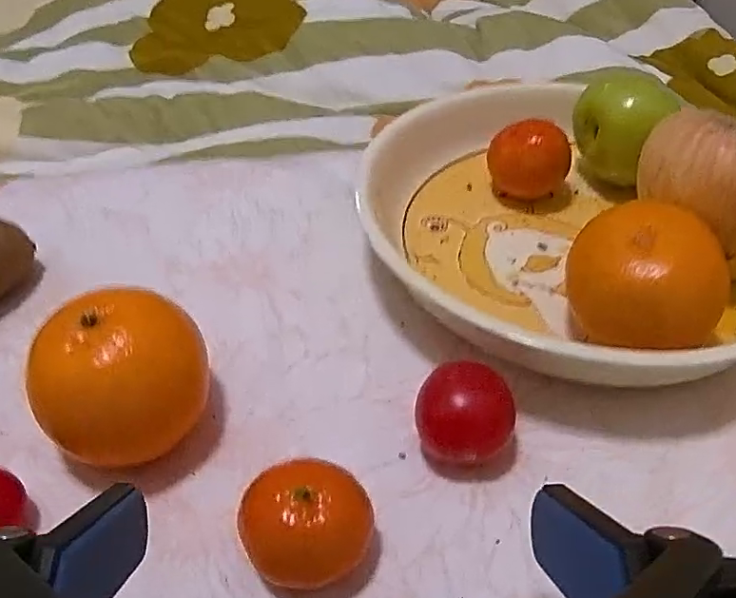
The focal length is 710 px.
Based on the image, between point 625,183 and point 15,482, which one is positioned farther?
point 625,183

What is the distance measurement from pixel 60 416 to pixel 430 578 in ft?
0.390

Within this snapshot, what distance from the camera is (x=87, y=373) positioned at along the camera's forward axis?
19.6 centimetres

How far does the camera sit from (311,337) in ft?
0.861

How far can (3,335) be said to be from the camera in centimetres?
27.1

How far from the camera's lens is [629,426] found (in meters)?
0.226

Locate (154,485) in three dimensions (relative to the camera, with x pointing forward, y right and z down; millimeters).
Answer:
(215, -68, 59)

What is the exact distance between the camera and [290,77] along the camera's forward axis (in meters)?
0.813

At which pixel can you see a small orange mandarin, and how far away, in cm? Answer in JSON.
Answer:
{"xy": [305, 524], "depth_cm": 17.5}

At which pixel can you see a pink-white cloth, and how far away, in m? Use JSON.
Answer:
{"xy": [305, 275], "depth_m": 0.290}

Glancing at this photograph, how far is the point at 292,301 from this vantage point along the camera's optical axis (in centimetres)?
27.8

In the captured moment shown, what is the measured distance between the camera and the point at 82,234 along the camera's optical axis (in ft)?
1.055

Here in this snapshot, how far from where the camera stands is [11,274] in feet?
0.917

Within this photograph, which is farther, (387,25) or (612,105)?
(387,25)

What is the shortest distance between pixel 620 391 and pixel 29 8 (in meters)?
1.193

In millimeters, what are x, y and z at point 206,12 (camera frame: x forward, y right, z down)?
(928, -222, -405)

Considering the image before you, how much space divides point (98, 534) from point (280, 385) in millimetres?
135
